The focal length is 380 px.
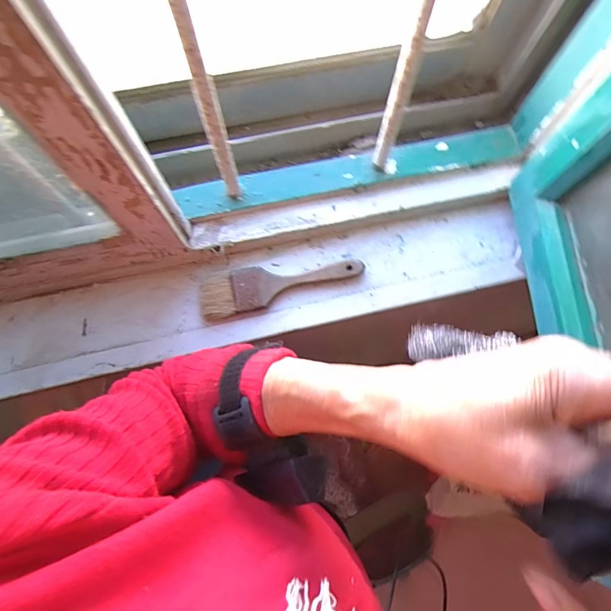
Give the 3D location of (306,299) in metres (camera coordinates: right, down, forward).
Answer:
(0.001, -0.007, 0.417)

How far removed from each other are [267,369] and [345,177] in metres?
0.255

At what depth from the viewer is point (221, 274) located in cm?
41.1

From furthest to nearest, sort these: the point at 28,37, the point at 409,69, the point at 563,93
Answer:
1. the point at 563,93
2. the point at 409,69
3. the point at 28,37

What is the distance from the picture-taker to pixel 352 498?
1.156 meters

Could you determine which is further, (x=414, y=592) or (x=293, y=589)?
(x=414, y=592)

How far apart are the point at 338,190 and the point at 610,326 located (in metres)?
0.280

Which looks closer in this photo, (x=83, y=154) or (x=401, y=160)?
(x=83, y=154)

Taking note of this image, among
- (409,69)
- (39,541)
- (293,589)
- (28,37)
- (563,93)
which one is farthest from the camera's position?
(563,93)

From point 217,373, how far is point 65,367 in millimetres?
220

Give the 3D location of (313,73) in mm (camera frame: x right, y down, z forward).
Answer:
(9, -255, 420)

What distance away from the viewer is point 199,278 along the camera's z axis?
41.4cm

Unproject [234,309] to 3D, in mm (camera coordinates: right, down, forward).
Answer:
(-74, 4, 400)

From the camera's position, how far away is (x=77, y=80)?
20.7 centimetres

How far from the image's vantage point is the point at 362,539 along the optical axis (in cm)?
113.2

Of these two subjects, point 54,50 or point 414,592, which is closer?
point 54,50

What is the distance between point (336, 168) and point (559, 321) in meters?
0.265

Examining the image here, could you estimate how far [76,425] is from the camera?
0.215 metres

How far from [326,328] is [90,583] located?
30.3 cm

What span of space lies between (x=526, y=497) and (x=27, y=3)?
289mm

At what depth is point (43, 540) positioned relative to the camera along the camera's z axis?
150mm

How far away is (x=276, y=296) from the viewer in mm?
408

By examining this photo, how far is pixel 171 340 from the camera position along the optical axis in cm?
40.3
